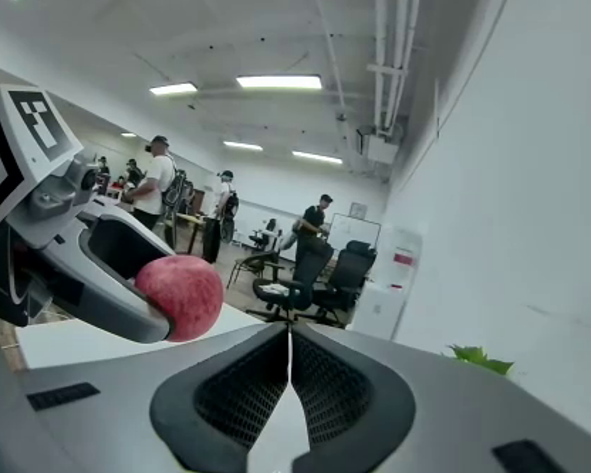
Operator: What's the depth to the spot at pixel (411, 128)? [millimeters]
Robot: 2788 millimeters
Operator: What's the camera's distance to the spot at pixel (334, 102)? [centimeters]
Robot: 322.9 centimeters
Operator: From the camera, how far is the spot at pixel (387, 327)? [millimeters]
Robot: 1376 millimeters
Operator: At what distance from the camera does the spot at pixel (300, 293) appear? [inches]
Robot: 78.7 inches
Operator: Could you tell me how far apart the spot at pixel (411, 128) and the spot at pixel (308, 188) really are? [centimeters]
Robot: 254.6 centimeters
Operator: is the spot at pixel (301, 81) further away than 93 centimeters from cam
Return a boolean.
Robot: True
